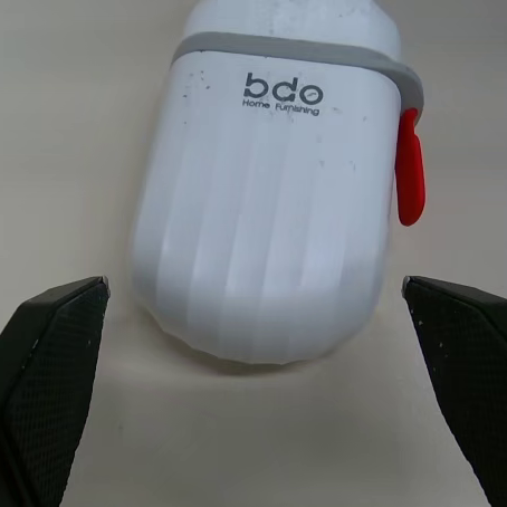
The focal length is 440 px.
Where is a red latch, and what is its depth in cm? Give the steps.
Location: (410, 156)
Endpoints: (405, 111), (414, 224)
Span in pixels = √((414 - 405)² + (224 - 111)²) = 113 px
Actual span ≈ 3.0 cm
Depth = focal length × actual span / span in pixels = 440 × 3.0 / 113 = 11.7 cm
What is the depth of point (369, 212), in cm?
9.7
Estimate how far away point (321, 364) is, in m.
0.103
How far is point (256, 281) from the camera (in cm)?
9.2
